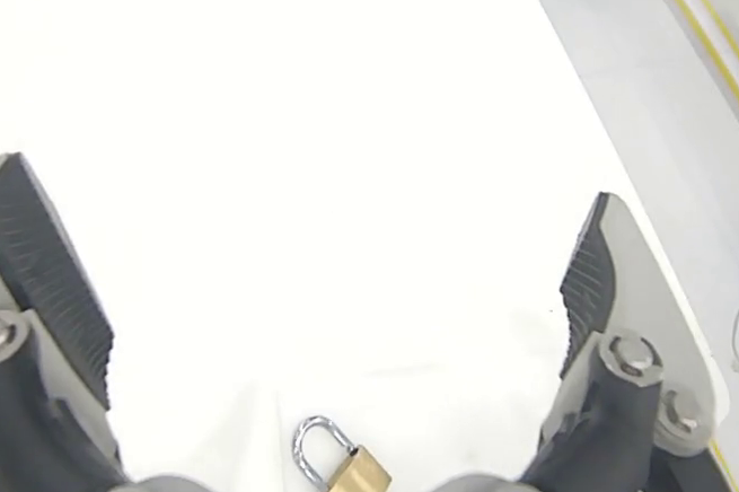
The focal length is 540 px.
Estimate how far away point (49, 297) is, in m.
0.095
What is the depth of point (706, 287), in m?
1.951
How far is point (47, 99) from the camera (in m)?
0.367
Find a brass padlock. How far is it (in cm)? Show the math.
Pixel: (355, 491)
Edges: (317, 487), (358, 446)
Size in pixels = √((358 - 317)² + (487 - 446)²) = 58 px
Actual size ≈ 3.8 cm
Depth = focal length · actual size / size in pixels = 540 · 3.8 / 58 = 35.4 cm
